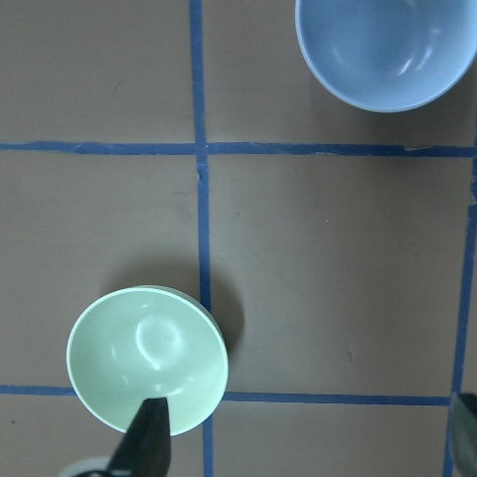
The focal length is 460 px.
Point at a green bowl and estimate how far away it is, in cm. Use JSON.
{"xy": [145, 342], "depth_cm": 43.4}
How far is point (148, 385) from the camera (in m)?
0.437
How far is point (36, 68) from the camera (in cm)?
39.2
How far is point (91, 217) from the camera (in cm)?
41.8
